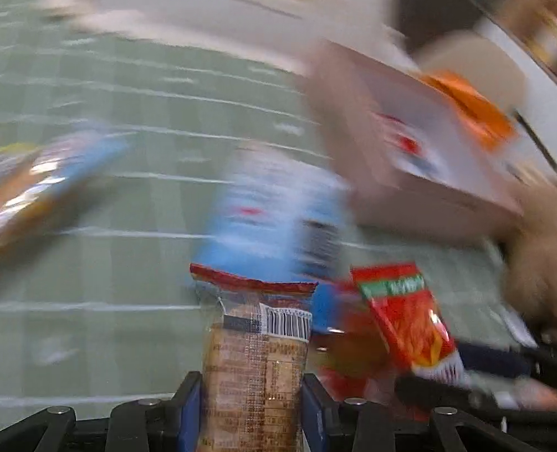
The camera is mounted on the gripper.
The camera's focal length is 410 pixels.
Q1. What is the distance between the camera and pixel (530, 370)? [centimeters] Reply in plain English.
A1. The estimated depth of pixel (530, 370) from the camera is 19.8 cm.

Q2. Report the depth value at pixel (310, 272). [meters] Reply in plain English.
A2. The distance from the camera to pixel (310, 272) is 0.256 m.

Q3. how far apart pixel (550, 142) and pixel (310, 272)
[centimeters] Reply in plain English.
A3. A string stretched from pixel (550, 142) to pixel (310, 272) would measure 122.5 cm.

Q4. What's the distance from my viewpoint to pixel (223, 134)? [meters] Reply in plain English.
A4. The estimated depth of pixel (223, 134) from the camera is 0.334 m.

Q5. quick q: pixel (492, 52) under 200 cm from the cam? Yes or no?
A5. yes

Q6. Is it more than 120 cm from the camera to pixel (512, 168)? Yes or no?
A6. no

